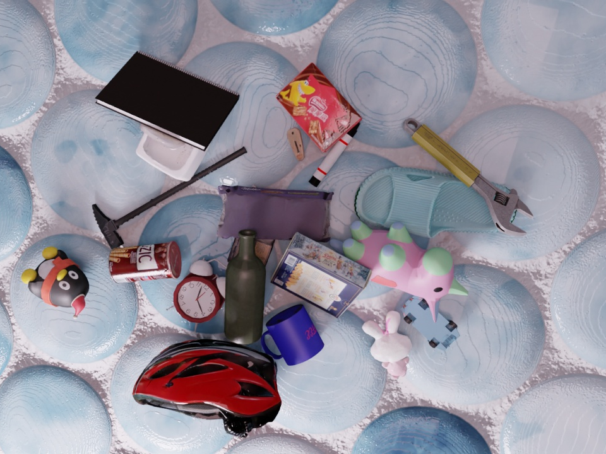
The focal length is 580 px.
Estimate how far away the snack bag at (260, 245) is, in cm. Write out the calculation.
Opposite edges: (224, 197), (265, 265)
Real size ≈ 14.9 cm
Apparent size = √((265 − 224)² + (265 − 197)²) = 79 px
Depth = focal length × real size / apparent size = 580 × 14.9 / 79 = 109.4 cm
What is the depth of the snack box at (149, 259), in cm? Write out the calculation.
Opposite edges: (108, 265), (181, 259)
Real size ≈ 13.8 cm
Apparent size = √((181 − 108)² + (265 − 259)²) = 73 px
Depth = focal length × real size / apparent size = 580 × 13.8 / 73 = 109.6 cm
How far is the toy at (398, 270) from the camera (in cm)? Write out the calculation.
Opposite edges: (351, 223), (466, 295)
Real size ≈ 23.6 cm
Apparent size = √((466 − 351)² + (295 − 223)²) = 136 px
Depth = focal length × real size / apparent size = 580 × 23.6 / 136 = 100.6 cm
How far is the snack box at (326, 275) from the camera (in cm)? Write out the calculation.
Opposite edges: (282, 255), (358, 295)
Real size ≈ 15.0 cm
Apparent size = √((358 − 282)² + (295 − 255)²) = 86 px
Depth = focal length × real size / apparent size = 580 × 15.0 / 86 = 101.2 cm
